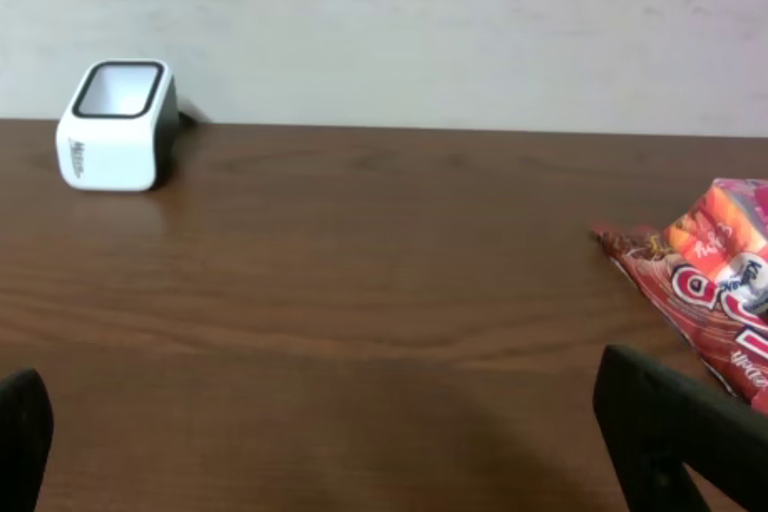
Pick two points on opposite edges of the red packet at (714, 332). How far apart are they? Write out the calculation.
True size ≈ 3.5 cm
Edge pixels: (698, 352), (738, 305)
Apparent size = √((738 − 698)² + (352 − 305)²) = 62 px
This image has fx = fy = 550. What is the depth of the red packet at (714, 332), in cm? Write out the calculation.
Distance from the camera = focal length × true size ÷ apparent size = 550 × 3.5 ÷ 62 = 31.0 cm
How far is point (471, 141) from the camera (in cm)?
57.8
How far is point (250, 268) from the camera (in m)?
0.40
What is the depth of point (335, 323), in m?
0.35
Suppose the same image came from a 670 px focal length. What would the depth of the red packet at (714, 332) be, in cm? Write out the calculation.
Distance from the camera = focal length × true size ÷ apparent size = 670 × 3.5 ÷ 62 = 37.8 cm
